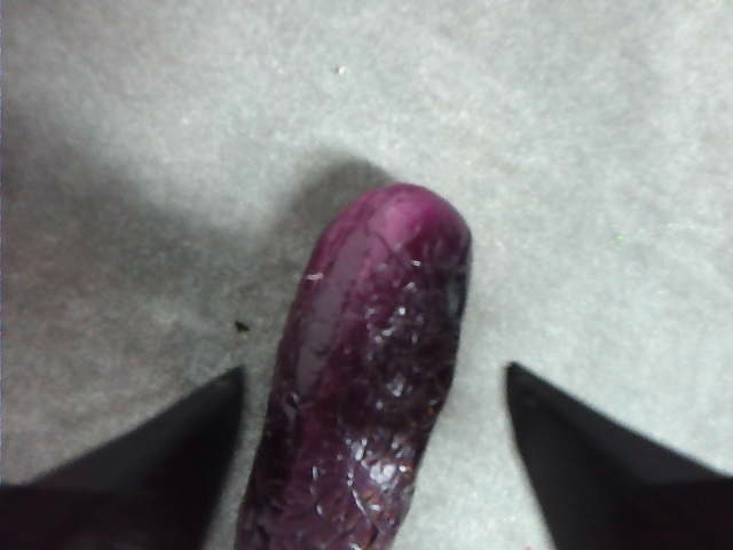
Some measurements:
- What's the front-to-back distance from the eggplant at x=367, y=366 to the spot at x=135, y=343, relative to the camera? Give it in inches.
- 1.0 inches
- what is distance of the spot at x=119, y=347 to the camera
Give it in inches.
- 5.4 inches
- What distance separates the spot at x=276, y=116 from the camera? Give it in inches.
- 5.5 inches
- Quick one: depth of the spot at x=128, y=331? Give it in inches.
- 5.4 inches
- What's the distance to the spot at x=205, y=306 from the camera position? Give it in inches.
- 5.5 inches
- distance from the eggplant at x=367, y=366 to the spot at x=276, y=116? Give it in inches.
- 2.9 inches
